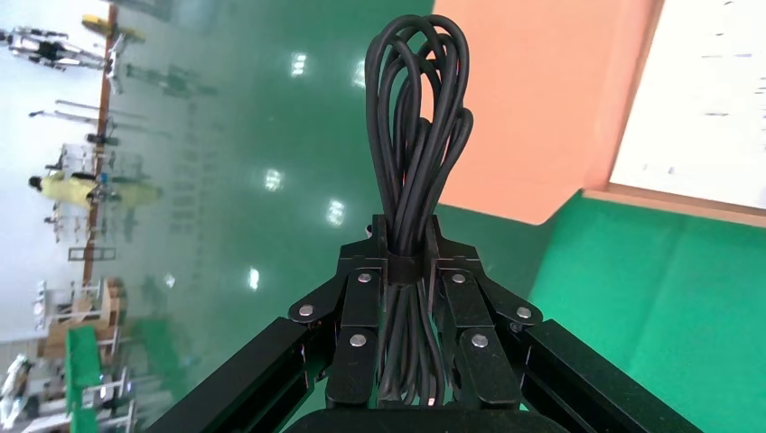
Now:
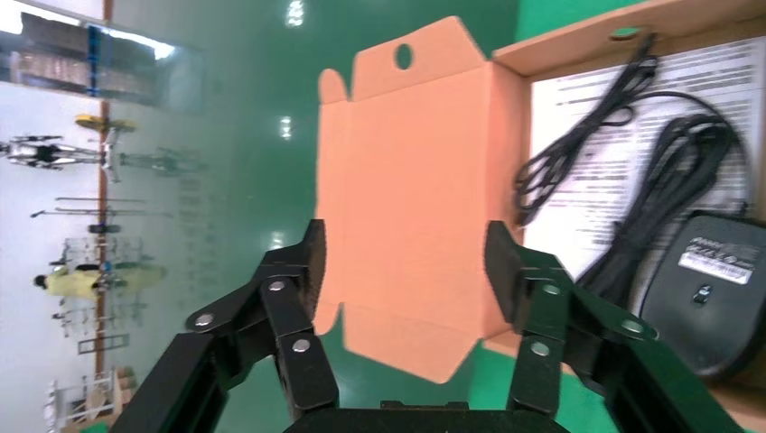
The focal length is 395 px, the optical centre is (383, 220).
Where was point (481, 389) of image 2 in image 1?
[564, 242]
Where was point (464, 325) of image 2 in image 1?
[567, 176]
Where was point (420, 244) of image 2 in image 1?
[533, 106]
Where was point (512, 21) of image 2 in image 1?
out of view
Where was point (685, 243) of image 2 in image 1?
out of view
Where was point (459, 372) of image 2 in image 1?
[542, 229]
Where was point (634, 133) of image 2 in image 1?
out of view
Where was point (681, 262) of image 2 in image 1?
out of view
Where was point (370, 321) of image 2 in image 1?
[463, 181]
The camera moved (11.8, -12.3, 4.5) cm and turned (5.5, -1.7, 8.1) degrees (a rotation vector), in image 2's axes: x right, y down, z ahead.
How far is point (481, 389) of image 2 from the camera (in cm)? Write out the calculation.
In image 1: (564, 242)
Lens distortion: small
With the camera's turn undone = (564, 242) rotated by (-5.5, 1.7, -8.1) degrees = (584, 254)
Parallax in y = 254 - 389 = -135 px
Pixels from centre = 254 - 220 = 34 px
Depth = (focal length × move down - pixels from centre × move ahead) / parallax = (395 × (-12.3) - 34 × 4.5) / (-135) = (-4858.5 - 153) / (-135) = -5011.5 / (-135) = 37.1 cm
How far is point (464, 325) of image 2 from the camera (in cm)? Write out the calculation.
In image 1: (567, 176)
Lens distortion: small
With the camera's turn undone = (567, 176) rotated by (-5.5, 1.7, -8.1) degrees = (574, 187)
Parallax in y = 187 - 325 = -138 px
Pixels from centre = 187 - 220 = -33 px
Depth = (focal length × move down - pixels from centre × move ahead) / parallax = (395 × (-12.3) - (-33) × 4.5) / (-138) = (-4858.5 - (-148.5)) / (-138) = -4710 / (-138) = 34.1 cm
